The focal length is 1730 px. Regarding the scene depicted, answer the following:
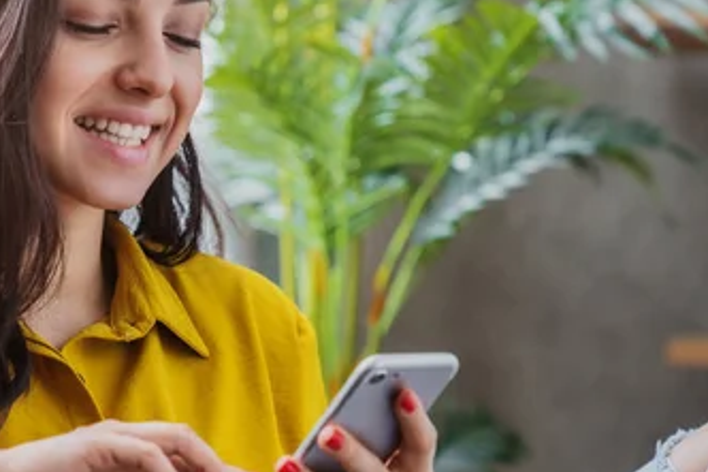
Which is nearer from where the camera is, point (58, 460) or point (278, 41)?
point (58, 460)

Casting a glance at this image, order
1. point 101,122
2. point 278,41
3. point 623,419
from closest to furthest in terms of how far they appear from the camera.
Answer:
1. point 101,122
2. point 278,41
3. point 623,419

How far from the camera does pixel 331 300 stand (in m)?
2.54

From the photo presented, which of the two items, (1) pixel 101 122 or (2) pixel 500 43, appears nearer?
(1) pixel 101 122

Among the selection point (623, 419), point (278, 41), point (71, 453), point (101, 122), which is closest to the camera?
point (71, 453)

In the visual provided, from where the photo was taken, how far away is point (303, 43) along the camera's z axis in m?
2.37

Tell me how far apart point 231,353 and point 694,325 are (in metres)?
1.91

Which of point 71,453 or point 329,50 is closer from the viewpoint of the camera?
point 71,453

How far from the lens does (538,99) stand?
2.47 m

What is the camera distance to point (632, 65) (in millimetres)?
3146

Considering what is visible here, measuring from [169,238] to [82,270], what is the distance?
134 millimetres

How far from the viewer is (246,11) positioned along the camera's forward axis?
233cm

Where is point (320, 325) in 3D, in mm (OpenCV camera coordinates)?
(-49, 131, 2540)

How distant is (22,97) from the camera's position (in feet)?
3.86

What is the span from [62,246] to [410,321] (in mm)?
1961

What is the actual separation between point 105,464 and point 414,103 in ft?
4.94

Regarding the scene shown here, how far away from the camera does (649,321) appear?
3.16 meters

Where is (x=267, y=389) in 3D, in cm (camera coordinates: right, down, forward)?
(-7, 12, 136)

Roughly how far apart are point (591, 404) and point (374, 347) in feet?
2.33

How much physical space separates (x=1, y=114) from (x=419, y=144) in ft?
4.26

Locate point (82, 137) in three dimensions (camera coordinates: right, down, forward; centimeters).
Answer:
(-19, -7, 122)

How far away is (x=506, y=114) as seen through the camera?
8.59 feet

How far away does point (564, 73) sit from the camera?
10.4ft
